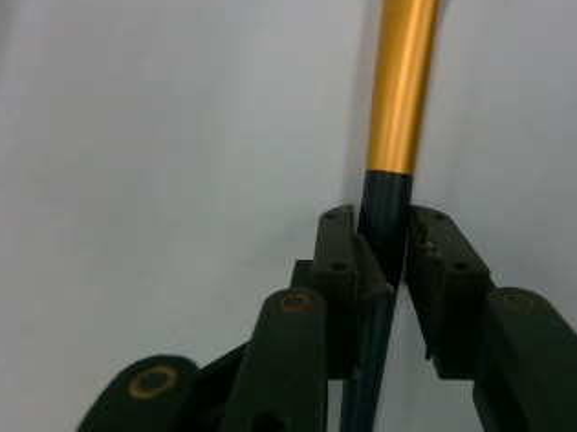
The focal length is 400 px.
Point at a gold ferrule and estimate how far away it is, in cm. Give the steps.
Pixel: (396, 112)
Edges: (375, 78), (425, 84)
Apparent size = √((425 − 375)² + (84 − 78)²) = 50 px
Actual size ≈ 1.1 cm
Distance from the camera = focal length × actual size / apparent size = 400 × 1.1 / 50 = 8.8 cm
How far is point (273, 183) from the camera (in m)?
0.107
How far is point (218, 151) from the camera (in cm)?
10.6
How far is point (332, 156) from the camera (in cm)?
10.7
